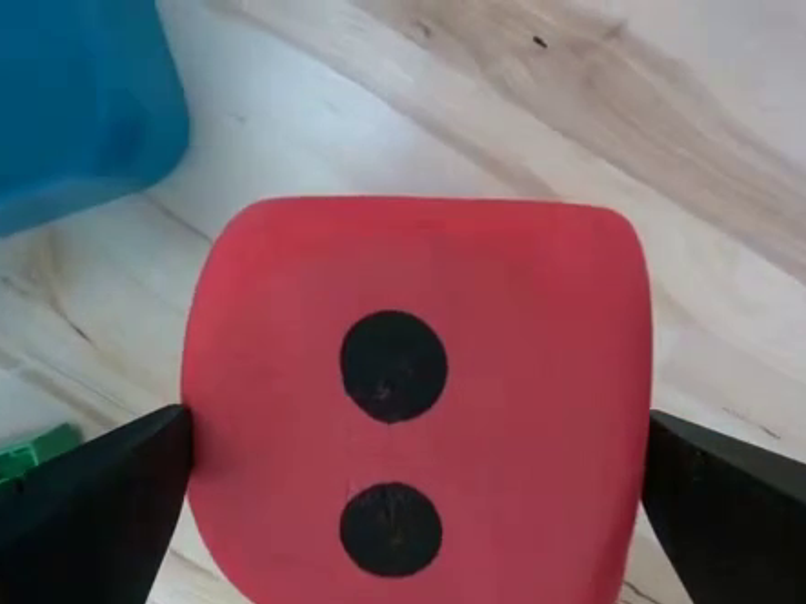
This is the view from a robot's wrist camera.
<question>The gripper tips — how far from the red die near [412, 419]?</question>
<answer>0.5 inches</answer>
